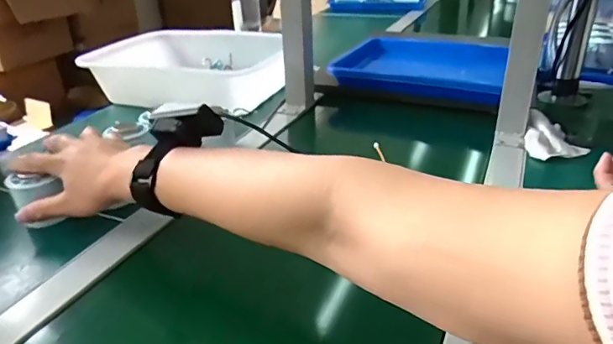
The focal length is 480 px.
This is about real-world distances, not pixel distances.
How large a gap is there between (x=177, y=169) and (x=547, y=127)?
506mm

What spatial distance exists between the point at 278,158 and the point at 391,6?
138.8 centimetres

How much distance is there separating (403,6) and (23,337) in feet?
4.816

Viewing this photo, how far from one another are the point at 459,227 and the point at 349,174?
3.07 inches

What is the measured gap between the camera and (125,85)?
824mm

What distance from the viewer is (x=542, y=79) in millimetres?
791

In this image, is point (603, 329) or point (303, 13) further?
point (303, 13)

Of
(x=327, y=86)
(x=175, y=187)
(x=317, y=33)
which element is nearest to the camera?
(x=175, y=187)

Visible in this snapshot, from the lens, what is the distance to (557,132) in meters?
0.651

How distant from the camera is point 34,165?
0.498 m

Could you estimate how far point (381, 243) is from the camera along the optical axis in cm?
27.4

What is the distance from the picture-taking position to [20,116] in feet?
7.527

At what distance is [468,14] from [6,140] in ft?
7.803

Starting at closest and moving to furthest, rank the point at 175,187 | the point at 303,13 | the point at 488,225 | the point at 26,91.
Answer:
the point at 488,225, the point at 175,187, the point at 303,13, the point at 26,91

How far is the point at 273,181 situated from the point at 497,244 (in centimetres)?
15.3

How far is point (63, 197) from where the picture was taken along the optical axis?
463 mm

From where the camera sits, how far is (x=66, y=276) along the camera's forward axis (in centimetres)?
47.9

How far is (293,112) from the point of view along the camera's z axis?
783 millimetres

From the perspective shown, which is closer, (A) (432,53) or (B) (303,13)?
(B) (303,13)

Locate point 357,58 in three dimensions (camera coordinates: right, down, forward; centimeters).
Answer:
(10.8, -24.1, 101.3)

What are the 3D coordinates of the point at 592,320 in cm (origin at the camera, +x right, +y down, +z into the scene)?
(11.6, 6.0, 19.4)

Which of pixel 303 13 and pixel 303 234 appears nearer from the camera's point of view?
pixel 303 234

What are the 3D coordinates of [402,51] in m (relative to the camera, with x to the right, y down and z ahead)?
(0.194, -0.243, 0.963)
